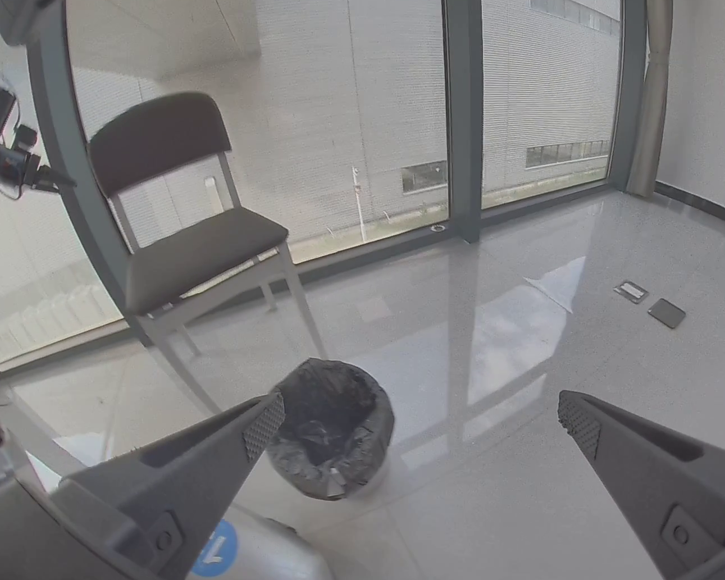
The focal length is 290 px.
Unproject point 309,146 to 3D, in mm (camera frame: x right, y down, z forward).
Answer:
(-217, -532, 1025)

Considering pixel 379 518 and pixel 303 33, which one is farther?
pixel 303 33

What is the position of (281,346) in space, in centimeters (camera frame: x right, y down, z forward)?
(-27.7, 19.0, 98.7)

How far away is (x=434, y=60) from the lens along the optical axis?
0.946 m

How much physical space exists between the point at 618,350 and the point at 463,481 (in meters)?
0.608

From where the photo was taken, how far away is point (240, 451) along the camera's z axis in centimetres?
7.6

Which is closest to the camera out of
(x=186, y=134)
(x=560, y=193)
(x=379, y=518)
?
(x=379, y=518)

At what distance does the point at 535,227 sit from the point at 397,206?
0.740 metres

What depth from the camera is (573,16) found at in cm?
88.4

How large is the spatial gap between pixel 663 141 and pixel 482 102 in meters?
1.704

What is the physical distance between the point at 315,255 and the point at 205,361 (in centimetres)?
61.1

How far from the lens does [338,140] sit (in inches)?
41.00

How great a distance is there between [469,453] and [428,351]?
326 mm

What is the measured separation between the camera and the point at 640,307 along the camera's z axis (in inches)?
29.74

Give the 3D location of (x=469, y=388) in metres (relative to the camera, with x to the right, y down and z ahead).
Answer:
(0.280, 0.271, 0.734)

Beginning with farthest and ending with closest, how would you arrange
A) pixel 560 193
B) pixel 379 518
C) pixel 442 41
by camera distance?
pixel 560 193 → pixel 442 41 → pixel 379 518

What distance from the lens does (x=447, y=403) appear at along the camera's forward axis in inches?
28.12

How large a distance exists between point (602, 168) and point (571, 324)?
1.619 m

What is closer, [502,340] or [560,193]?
[502,340]

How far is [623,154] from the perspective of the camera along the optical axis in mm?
1394

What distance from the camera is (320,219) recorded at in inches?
47.25

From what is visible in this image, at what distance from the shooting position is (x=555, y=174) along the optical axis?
4.717 ft

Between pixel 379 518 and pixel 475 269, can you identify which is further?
pixel 475 269
